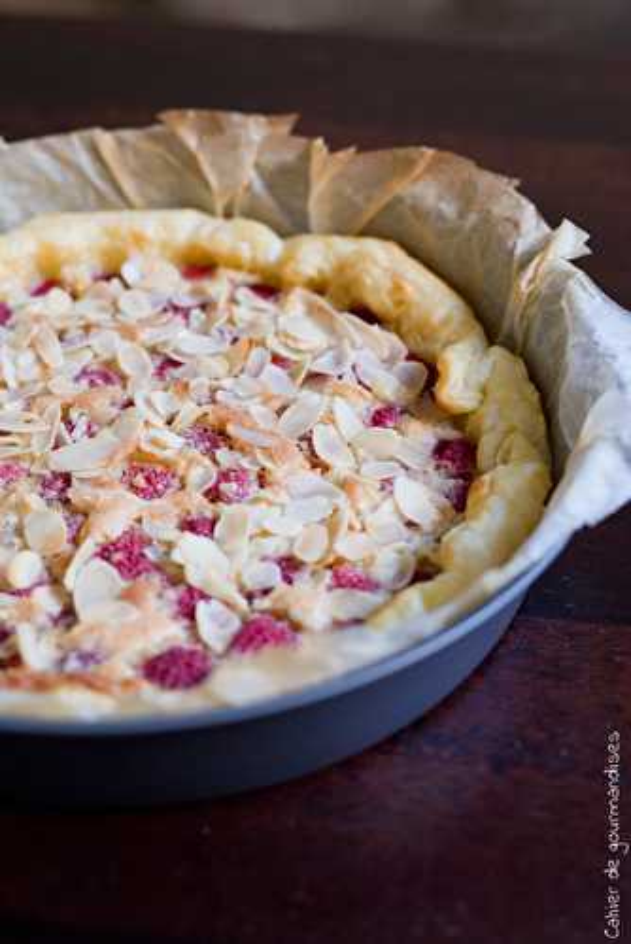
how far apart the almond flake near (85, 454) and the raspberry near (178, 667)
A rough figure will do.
about 4 inches
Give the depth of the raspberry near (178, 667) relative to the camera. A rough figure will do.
about 20 inches
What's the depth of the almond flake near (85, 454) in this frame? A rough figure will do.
about 23 inches
